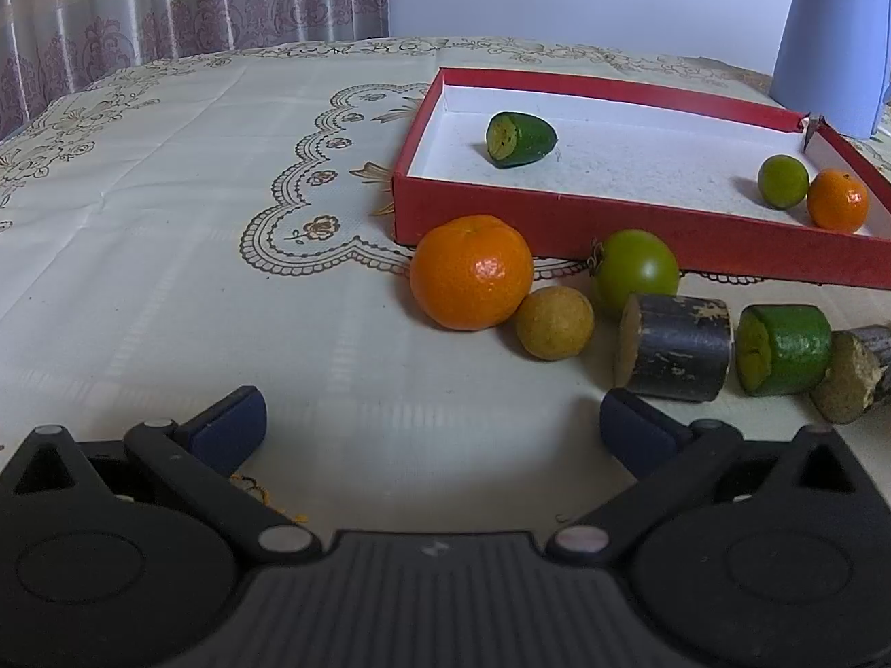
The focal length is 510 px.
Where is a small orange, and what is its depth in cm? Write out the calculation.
Location: (473, 265)
Endpoints: (410, 272), (532, 272)
Span in pixels = 532 − 410 = 122 px
True span ≈ 4.3 cm
Distance from the camera = focal length × true span / span in pixels = 510 × 4.3 / 122 = 18.0 cm
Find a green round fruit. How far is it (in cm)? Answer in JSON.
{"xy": [782, 176], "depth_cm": 24.8}
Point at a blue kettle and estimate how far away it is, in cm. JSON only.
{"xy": [835, 56], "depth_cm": 39.3}
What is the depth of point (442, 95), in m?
0.34
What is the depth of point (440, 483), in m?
0.13
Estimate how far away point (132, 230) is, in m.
0.24
